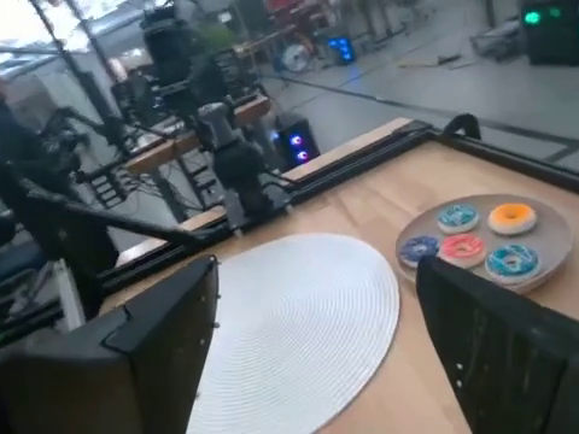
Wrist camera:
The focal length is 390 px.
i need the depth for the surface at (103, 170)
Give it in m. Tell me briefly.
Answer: Depth: 2.02 m.
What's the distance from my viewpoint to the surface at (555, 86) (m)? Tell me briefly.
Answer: 3.00 m, roughly.
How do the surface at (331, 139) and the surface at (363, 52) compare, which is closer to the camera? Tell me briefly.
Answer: Going with the surface at (331, 139).
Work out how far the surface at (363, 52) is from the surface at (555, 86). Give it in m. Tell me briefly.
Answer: Close to 2.97 m.
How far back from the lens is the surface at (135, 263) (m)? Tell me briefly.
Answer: The surface at (135, 263) sits about 0.78 m away.
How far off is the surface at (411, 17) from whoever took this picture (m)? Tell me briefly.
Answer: It's roughly 5.38 m from the lens.
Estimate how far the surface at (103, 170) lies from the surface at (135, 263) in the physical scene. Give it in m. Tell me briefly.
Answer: I get 1.44 m.
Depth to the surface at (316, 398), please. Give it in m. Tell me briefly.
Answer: Looks like 0.38 m.
